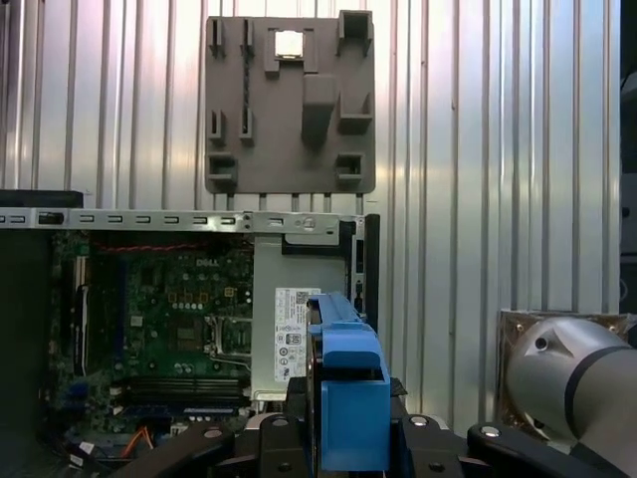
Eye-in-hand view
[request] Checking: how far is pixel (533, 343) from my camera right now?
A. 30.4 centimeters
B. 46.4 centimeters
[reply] B.
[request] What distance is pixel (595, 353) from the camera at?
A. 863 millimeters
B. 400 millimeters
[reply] B.
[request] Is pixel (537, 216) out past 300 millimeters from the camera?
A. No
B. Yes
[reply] B.
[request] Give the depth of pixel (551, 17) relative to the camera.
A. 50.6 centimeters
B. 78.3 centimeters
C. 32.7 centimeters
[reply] A.
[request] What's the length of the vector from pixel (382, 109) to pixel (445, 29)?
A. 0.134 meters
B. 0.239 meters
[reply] A.
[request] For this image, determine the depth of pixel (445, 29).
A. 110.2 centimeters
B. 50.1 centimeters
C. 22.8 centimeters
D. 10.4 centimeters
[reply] B.
